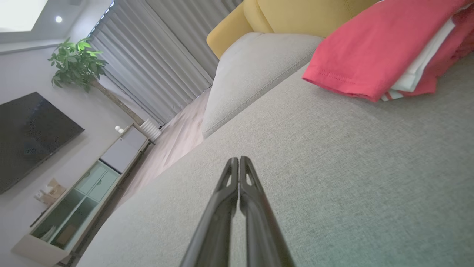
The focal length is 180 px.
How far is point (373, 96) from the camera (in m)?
0.166
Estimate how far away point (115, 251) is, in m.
0.352
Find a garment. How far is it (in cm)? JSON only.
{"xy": [374, 51], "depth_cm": 18.5}
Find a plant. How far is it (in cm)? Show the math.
Pixel: (76, 62)
Endpoints: (57, 85), (90, 50)
Apparent span = sqrt((90 - 57)^2 + (85 - 50)^2) = 48 px
True span ≈ 74.7 cm
Distance = focal length * true span / apparent span = 180 * 74.7 / 48 = 280.1 cm
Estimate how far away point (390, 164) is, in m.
0.147
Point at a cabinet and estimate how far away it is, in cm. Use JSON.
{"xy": [77, 200], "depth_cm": 184.9}
